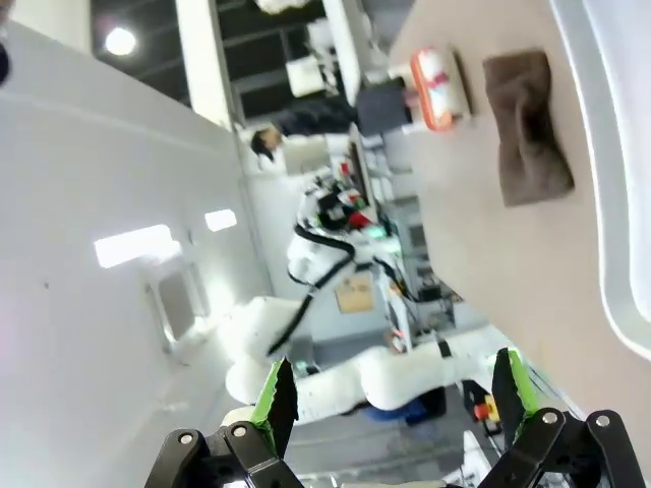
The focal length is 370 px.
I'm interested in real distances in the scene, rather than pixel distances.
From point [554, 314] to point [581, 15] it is 1.1 ft.
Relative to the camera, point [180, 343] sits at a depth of 9.1 ft.
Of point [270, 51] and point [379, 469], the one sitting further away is point [270, 51].
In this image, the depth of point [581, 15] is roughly 0.6 ft.
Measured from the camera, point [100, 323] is 6.2 ft away.
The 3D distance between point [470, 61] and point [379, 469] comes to 12.0 ft.
